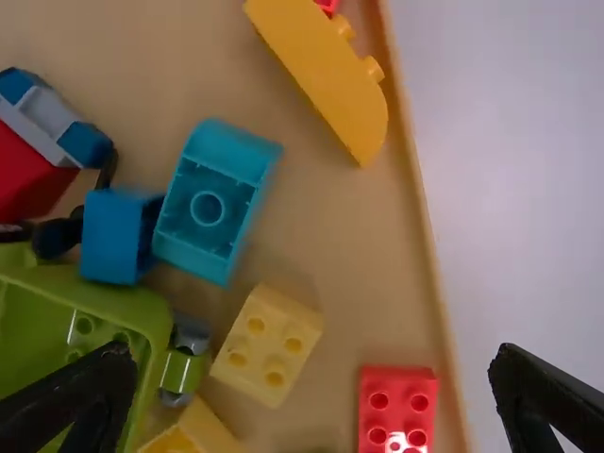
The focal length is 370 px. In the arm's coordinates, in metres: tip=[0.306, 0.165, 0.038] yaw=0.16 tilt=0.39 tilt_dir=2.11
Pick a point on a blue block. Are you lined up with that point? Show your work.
Blue block: pixel (116, 235)
Going straight down, the gripper lands at: (334, 294)
Gap right in the picture ≈ -0.074 m
Gap up in the picture ≈ 0.029 m
Picture right, in the arm's axes = (cos(yaw), sin(yaw)) = (cos(0.16), sin(0.16)) = (0.987, 0.159)
Picture up, in the arm's axes = (-sin(yaw), cos(yaw)) = (-0.159, 0.987)
Move = gap right * picture right + gap up * picture up = -0.074 * (0.987, 0.159) + 0.029 * (-0.159, 0.987) = (-0.078, 0.017) m
Goal = tip + move = (0.306, 0.165) + (-0.078, 0.017) = (0.228, 0.182) m
Length of the move = sqrt((-0.078)^2 + 0.017^2) = 0.080 m
Lined up (within 0.02 m)? 0.080 >= 0.02, so no
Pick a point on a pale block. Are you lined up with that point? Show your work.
Pale block: pixel (267, 346)
Going straight down, the gripper lands at: (334, 294)
Gap right in the picture ≈ -0.025 m
Gap up in the picture ≈ -0.016 m
Picture right, in the arm's axes = (cos(yaw), sin(yaw)) = (cos(0.16), sin(0.16)) = (0.987, 0.159)
Picture up, in the arm's axes = (-sin(yaw), cos(yaw)) = (-0.159, 0.987)
Move = gap right * picture right + gap up * picture up = -0.025 * (0.987, 0.159) + (-0.016) * (-0.159, 0.987) = (-0.022, -0.020) m
Goal = tip + move = (0.306, 0.165) + (-0.022, -0.020) = (0.284, 0.145) m
Length of the move = sqrt((-0.022)^2 + (-0.020)^2) = 0.030 m
Lined up (within 0.02 m)? 0.030 >= 0.02, so no
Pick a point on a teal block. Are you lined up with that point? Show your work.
Teal block: pixel (213, 193)
Going straight down, the gripper lands at: (334, 294)
Gap right in the picture ≈ -0.042 m
Gap up in the picture ≈ 0.044 m
Picture right, in the arm's axes = (cos(yaw), sin(yaw)) = (cos(0.16), sin(0.16)) = (0.987, 0.159)
Picture up, in the arm's axes = (-sin(yaw), cos(yaw)) = (-0.159, 0.987)
Move = gap right * picture right + gap up * picture up = -0.042 * (0.987, 0.159) + 0.044 * (-0.159, 0.987) = (-0.048, 0.037) m
Goal = tip + move = (0.306, 0.165) + (-0.048, 0.037) = (0.258, 0.202) m
Length of the move = sqrt((-0.048)^2 + 0.037^2) = 0.061 m
Lined up (within 0.02 m)? 0.061 >= 0.02, so no
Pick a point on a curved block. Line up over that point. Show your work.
Curved block: pixel (327, 70)
Going straight down, the gripper lands at: (334, 294)
Gap right in the picture ≈ 0.000 m
Gap up in the picture ≈ 0.083 m
Picture right, in the arm's axes = (cos(yaw), sin(yaw)) = (cos(0.16), sin(0.16)) = (0.987, 0.159)
Picture up, in the arm's axes = (-sin(yaw), cos(yaw)) = (-0.159, 0.987)
Move = gap right * picture right + gap up * picture up = 0.000 * (0.987, 0.159) + 0.083 * (-0.159, 0.987) = (-0.013, 0.082) m
Goal = tip + move = (0.306, 0.165) + (-0.013, 0.082) = (0.293, 0.247) m
Length of the move = sqrt((-0.013)^2 + 0.082^2) = 0.083 m
Lined up already (within 0.02 m)? 0.083 >= 0.02, so no
